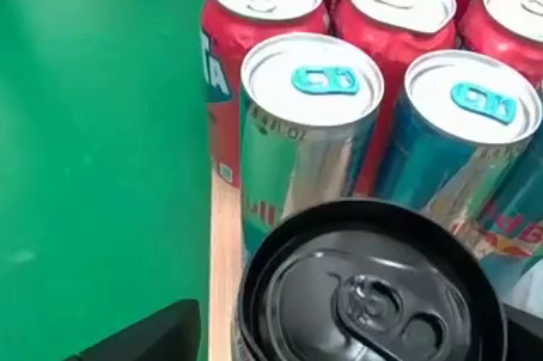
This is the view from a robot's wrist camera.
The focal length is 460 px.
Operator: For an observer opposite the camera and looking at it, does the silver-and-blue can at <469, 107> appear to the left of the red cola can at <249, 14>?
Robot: Yes
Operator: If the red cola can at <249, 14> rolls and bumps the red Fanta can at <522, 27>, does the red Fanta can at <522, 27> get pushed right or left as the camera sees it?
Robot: Right
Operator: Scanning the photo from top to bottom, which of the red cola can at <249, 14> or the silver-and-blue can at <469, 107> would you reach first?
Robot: The red cola can
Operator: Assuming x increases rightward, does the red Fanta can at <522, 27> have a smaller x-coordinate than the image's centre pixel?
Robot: No
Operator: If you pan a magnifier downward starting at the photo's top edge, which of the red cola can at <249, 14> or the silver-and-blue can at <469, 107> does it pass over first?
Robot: The red cola can
